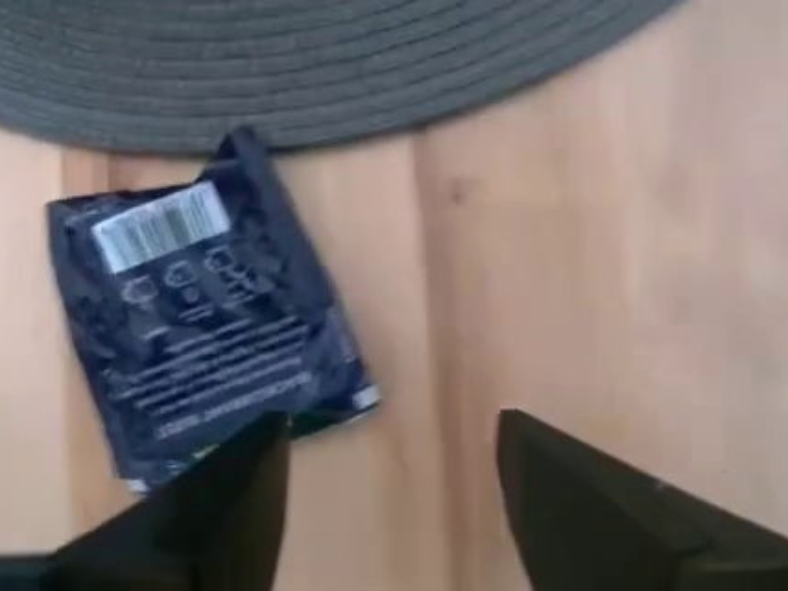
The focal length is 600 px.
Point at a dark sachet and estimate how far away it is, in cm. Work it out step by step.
Position in the image: (213, 338)
Opposite edges: (80, 358), (319, 265)
Span in the image = √((319 − 80)² + (358 − 265)²) = 256 px
Actual span ≈ 6.0 cm
Depth = focal length × actual span / span in the image = 600 × 6.0 / 256 = 14.1 cm
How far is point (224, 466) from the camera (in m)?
0.08
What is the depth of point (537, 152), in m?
0.14
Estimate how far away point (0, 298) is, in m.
0.15
